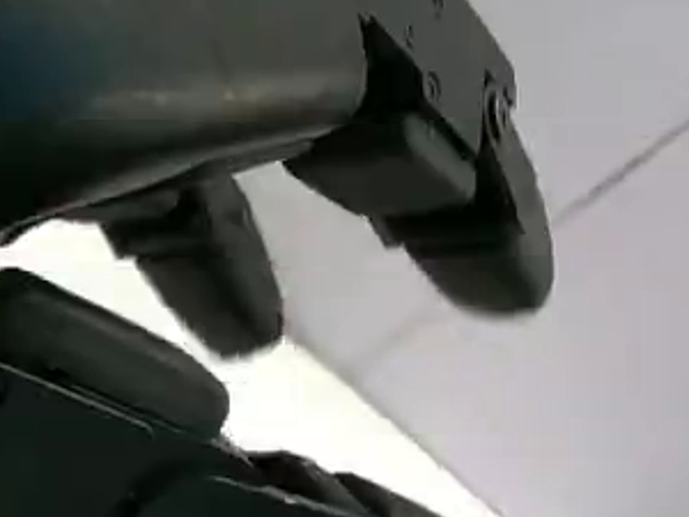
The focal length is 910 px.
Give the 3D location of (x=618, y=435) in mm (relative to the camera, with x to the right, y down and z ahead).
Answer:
(219, 141, 705)

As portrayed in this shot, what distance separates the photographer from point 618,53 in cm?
58.2

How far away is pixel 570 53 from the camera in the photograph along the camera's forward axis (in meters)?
0.582

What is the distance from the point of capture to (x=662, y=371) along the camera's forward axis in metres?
0.679

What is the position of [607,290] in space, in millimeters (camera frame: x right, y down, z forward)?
(191, 24, 652)

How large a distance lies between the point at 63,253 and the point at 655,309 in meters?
0.417

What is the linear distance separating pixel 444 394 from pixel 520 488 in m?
0.114

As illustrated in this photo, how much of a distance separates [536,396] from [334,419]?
0.183m

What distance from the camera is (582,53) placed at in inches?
22.93

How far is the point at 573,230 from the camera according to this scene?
2.076ft

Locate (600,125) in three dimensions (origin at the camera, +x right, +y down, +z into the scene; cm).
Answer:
(16.9, -8.7, 60.1)

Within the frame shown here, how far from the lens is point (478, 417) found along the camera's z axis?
0.698 m

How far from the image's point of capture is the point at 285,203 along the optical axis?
2.053 feet

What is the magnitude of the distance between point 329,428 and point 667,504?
333 mm

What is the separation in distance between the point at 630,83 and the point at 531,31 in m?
0.075

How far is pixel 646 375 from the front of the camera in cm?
68.2

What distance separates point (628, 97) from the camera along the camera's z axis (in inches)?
23.35
